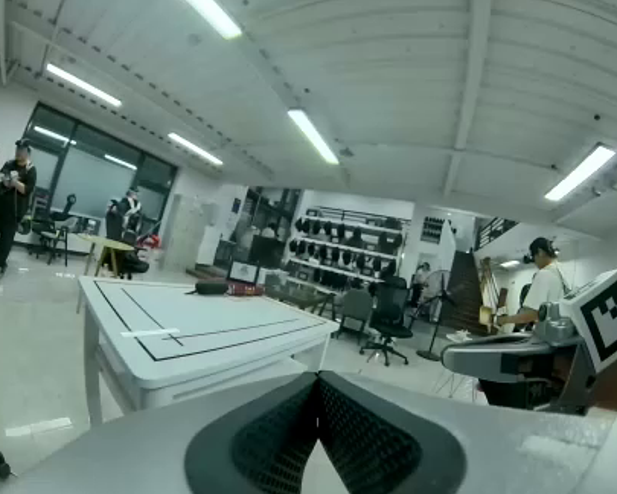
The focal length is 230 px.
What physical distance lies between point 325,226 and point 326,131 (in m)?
1.599

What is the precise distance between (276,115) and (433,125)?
2.097 meters

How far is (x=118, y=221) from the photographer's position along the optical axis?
8.043 ft

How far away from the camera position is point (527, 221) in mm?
3095

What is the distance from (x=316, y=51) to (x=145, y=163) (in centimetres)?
461.9

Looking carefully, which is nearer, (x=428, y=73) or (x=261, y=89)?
(x=428, y=73)

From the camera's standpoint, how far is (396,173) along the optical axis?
3.754 metres

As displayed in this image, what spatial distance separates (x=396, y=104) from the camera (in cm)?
219.7

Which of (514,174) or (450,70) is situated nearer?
(450,70)

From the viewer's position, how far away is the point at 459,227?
6.389m

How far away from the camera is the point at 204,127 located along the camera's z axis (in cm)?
366.8

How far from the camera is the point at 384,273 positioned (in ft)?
11.500

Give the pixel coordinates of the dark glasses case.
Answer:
(212, 287)

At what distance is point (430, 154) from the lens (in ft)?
9.443

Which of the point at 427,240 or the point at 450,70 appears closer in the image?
the point at 450,70

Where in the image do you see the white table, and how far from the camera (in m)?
(232,348), 0.482 m

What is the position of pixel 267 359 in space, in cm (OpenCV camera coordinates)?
(-10.8, 28.7, 55.1)

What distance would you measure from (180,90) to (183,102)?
35.3 cm

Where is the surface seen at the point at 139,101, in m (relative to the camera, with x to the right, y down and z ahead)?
(-2.870, -2.473, 3.060)
